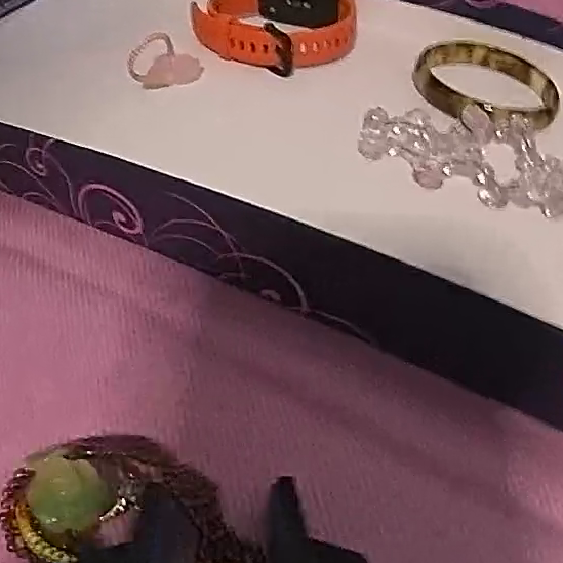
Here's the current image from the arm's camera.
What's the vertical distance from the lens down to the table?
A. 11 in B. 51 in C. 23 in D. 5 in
D.
